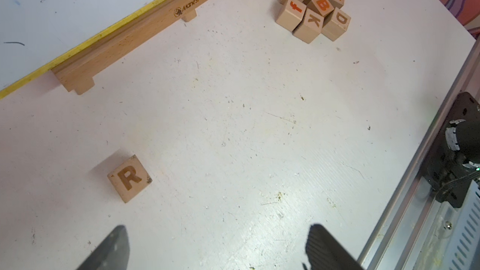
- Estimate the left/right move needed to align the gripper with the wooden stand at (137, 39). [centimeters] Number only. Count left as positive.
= +8.2
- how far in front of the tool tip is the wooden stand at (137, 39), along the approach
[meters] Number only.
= 0.195
